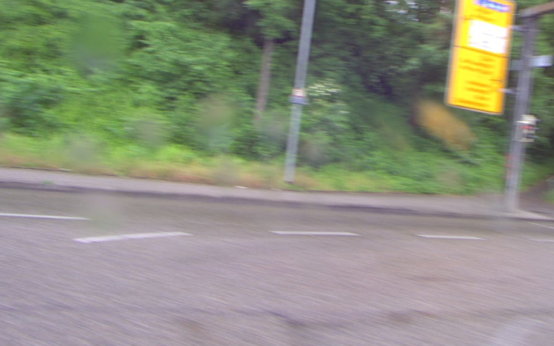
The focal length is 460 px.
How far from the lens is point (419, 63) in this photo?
16.7 metres

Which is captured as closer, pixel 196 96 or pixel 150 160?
pixel 150 160

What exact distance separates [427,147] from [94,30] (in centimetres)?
1405

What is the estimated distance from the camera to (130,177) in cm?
1210

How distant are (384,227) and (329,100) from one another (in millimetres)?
10466

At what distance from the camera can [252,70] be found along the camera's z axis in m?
21.9

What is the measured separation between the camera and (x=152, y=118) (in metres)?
15.9

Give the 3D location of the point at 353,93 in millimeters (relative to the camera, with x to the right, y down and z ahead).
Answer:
(3362, -3372, 20035)

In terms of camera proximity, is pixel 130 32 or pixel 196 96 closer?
pixel 196 96

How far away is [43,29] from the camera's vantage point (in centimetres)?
1652

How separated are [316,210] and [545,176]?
678 inches

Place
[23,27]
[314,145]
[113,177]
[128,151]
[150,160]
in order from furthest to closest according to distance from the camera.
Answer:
[23,27] > [314,145] > [128,151] > [150,160] > [113,177]

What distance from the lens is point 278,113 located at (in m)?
18.5

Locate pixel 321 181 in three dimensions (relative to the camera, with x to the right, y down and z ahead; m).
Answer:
(1.40, 0.26, 14.38)

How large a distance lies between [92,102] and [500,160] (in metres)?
17.9

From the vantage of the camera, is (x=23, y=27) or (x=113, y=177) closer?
(x=113, y=177)

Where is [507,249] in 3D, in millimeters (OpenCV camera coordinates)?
(4182, 1350, 8044)

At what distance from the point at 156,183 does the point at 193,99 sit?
18.7ft

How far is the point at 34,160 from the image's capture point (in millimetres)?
11876

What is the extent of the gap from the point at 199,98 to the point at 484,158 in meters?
13.1

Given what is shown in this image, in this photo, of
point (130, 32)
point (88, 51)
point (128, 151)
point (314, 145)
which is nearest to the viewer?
point (128, 151)

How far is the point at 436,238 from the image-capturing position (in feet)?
28.3

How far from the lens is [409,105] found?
898 inches
